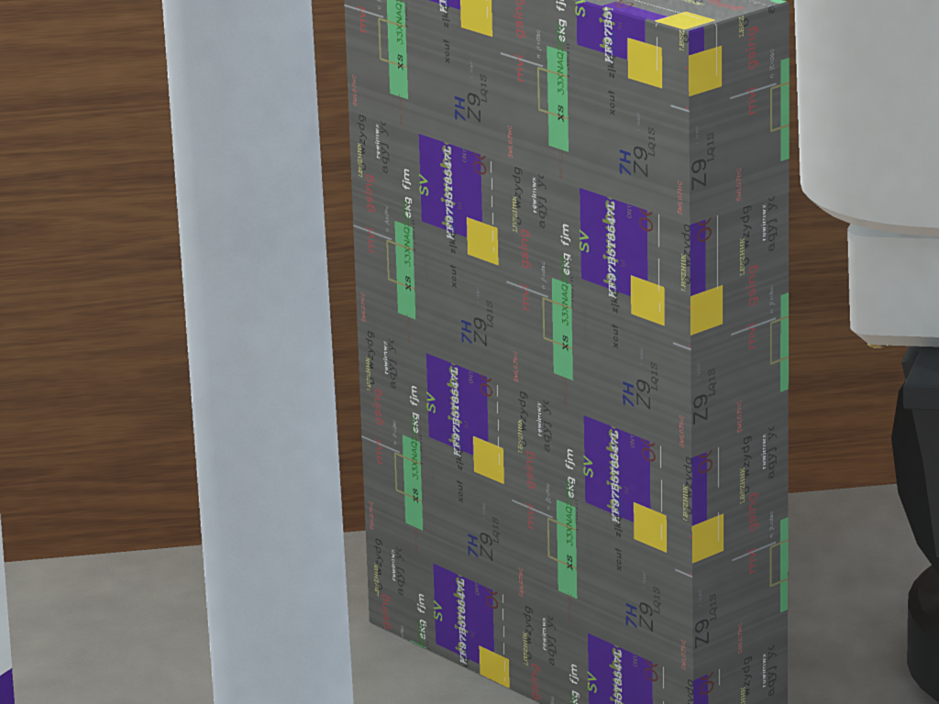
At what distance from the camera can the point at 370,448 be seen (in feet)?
5.56

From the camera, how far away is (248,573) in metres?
1.22

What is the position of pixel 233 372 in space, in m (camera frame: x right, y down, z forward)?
(-0.071, 0.006, 1.194)

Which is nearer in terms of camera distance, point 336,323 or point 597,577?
point 597,577

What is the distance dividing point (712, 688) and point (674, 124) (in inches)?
9.36

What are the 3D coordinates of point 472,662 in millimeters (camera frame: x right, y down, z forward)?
(1, 131, 1680)

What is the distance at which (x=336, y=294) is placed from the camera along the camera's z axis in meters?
1.86

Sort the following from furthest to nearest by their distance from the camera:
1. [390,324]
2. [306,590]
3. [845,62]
1. [390,324]
2. [306,590]
3. [845,62]

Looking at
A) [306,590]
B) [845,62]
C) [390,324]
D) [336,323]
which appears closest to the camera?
[845,62]

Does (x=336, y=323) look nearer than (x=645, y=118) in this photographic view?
No

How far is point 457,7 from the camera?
5.158 ft

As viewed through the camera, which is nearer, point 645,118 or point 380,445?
point 645,118

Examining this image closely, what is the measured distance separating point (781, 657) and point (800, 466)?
1.088 ft

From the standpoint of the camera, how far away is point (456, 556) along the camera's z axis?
166.9cm

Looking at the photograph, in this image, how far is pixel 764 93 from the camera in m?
1.51

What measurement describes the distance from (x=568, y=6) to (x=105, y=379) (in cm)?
42.0

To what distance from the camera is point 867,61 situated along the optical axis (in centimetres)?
87.3

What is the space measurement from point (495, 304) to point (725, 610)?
0.15 metres

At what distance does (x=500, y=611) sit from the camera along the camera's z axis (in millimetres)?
1656

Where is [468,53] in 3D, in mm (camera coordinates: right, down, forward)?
(-1, -118, 1574)

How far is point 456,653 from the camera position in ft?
5.53

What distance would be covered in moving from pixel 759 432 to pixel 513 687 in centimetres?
17.8

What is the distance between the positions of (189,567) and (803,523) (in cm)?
28.1
